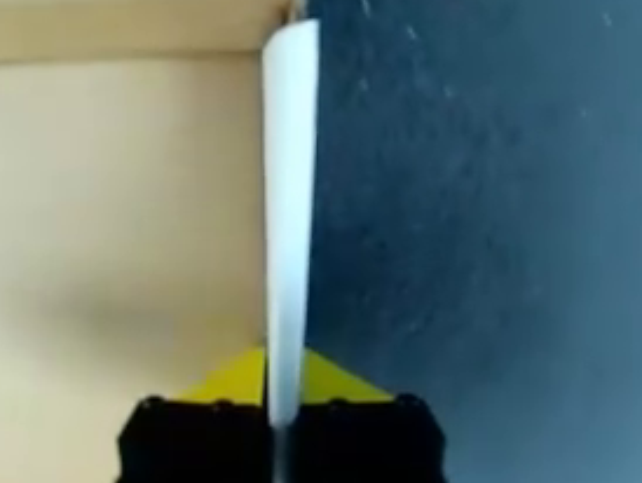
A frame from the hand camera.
Question: Give me the direct distance from point (5,43) to point (329,397). [centimetres]
Answer: Approximately 8.8cm.

Question: is the camera less than 6.7cm away from point (202,111)
Answer: No.

Question: Which sits in front relative to the camera, point (5,43) or point (26,456)?
Answer: Point (5,43).

